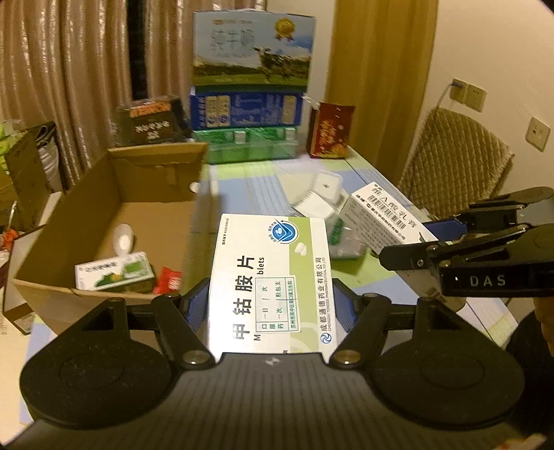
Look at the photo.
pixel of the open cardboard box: (114, 183)
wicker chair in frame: True.
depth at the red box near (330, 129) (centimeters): 65.0
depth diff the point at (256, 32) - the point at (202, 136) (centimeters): -13.2
